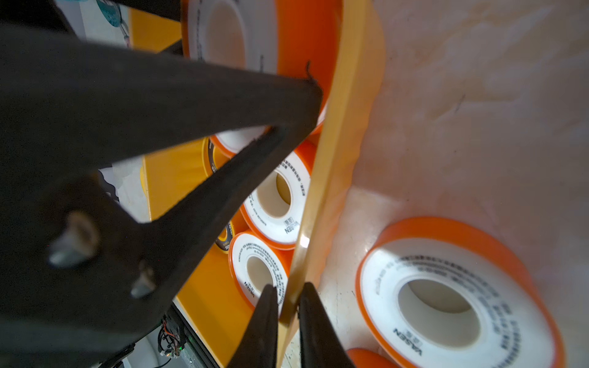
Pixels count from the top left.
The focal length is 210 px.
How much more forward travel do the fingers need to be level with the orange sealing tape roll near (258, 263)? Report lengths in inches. 2.5 in
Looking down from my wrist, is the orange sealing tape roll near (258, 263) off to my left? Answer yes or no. Yes
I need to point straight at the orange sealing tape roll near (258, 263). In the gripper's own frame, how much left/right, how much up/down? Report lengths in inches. 1.0 in left, then 1.9 in down
